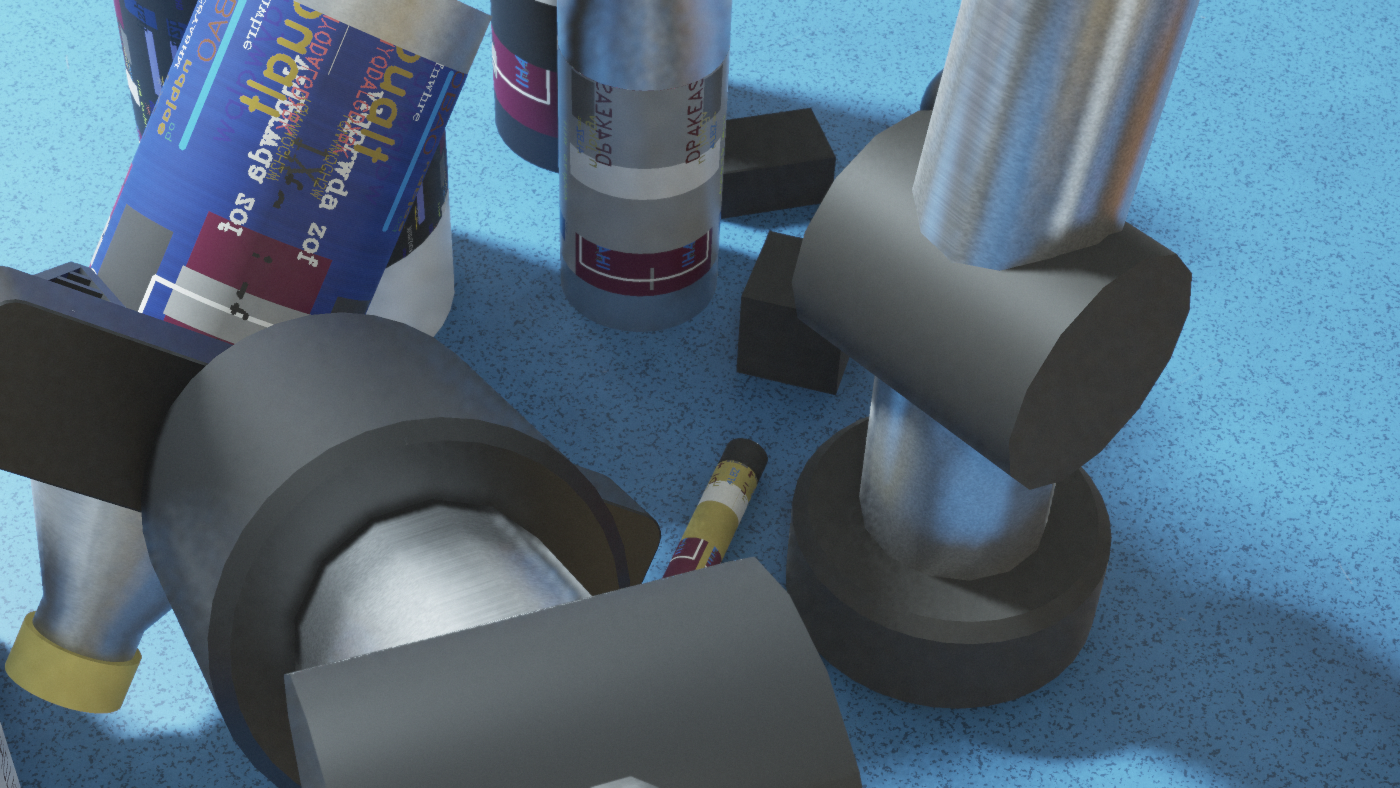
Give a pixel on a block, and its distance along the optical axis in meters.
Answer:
(775, 163), 0.710 meters

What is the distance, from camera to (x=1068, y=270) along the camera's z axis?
49.2cm

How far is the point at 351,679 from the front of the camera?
285 millimetres

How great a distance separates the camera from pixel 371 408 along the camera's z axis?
36.2 centimetres

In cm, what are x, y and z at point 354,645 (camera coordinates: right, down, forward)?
(-5.2, 3.8, 32.8)

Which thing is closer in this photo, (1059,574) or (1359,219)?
(1059,574)

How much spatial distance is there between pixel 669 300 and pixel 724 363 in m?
0.026

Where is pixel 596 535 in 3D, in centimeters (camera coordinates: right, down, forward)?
(-1.7, 2.4, 37.0)

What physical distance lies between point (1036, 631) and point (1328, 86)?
311 millimetres

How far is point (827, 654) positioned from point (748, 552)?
0.046 m

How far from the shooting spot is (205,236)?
0.499 meters

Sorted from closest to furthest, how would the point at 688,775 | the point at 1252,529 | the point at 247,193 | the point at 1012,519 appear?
the point at 688,775, the point at 247,193, the point at 1012,519, the point at 1252,529

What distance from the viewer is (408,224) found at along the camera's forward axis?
2.083 ft

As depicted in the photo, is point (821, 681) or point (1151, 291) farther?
point (1151, 291)

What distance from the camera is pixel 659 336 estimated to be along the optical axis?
68.0 cm

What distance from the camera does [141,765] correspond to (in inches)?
22.08

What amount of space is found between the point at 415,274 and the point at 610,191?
0.207 ft

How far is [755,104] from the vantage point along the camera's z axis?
764 mm
